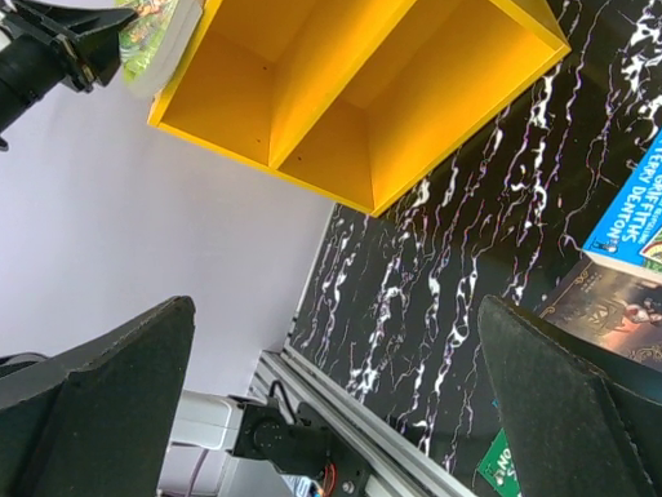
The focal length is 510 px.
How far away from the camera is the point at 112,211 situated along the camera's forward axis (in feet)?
2.641

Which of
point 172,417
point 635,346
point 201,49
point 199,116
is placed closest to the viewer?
point 172,417

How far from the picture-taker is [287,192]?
3.054 feet

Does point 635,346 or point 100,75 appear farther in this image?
point 100,75

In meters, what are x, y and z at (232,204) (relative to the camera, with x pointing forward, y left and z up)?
(0.889, 0.172, 0.077)

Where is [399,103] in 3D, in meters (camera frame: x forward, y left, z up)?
(0.777, -0.106, 0.224)

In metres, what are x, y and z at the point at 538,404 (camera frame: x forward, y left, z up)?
(0.104, -0.043, -0.032)

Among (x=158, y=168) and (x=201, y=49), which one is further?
(x=158, y=168)

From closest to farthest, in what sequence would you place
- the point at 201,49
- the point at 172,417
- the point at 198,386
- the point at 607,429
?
the point at 607,429
the point at 172,417
the point at 201,49
the point at 198,386

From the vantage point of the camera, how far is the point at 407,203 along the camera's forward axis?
707 mm

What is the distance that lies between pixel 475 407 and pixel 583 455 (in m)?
0.445

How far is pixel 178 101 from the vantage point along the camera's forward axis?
621 millimetres

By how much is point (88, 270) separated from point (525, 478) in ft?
2.668

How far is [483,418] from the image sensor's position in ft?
1.605

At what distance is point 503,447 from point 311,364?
0.411 m

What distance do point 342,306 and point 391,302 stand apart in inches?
4.68

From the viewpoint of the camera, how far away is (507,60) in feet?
1.935

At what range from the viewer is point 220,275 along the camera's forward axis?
0.903 m

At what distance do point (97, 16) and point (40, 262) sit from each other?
40.7 centimetres

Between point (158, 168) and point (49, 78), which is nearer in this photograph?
point (49, 78)

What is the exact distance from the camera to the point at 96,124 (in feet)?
2.531

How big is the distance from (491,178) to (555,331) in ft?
1.631

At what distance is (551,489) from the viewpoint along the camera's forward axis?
0.324 feet
